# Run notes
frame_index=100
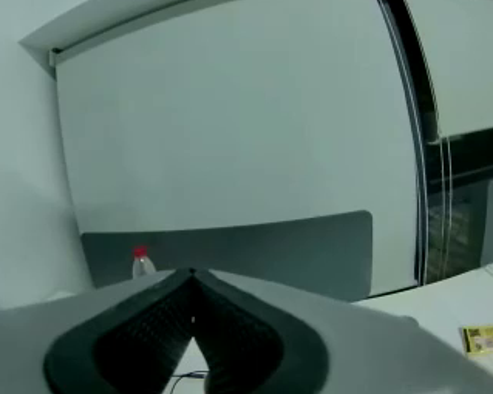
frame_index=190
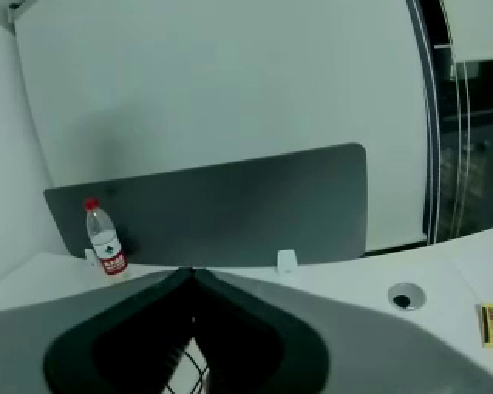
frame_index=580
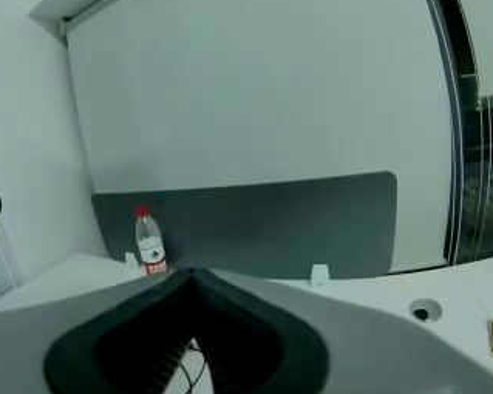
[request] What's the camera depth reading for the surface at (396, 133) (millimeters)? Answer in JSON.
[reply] {"result_mm": 576}
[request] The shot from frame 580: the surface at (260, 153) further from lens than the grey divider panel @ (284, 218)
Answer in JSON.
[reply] {"result": true}
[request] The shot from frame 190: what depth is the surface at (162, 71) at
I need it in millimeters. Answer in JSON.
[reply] {"result_mm": 525}
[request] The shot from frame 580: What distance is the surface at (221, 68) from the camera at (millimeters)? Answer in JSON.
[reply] {"result_mm": 598}
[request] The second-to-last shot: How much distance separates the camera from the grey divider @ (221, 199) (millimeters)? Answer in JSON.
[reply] {"result_mm": 451}
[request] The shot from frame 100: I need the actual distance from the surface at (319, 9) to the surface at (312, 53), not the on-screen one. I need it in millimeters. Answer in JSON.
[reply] {"result_mm": 155}
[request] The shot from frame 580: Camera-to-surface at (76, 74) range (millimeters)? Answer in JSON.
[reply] {"result_mm": 687}
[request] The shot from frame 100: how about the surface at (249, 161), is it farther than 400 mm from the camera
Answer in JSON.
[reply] {"result": true}
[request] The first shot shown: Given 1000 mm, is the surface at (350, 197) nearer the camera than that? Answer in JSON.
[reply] {"result": true}
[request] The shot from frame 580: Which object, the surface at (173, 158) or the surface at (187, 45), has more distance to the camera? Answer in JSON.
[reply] {"result": "surface at (173, 158)"}
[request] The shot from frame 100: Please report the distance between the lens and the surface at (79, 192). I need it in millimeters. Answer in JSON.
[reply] {"result_mm": 770}
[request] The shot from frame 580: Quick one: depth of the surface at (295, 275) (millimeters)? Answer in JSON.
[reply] {"result_mm": 556}
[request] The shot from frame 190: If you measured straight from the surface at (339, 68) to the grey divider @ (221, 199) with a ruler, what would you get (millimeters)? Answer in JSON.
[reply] {"result_mm": 409}
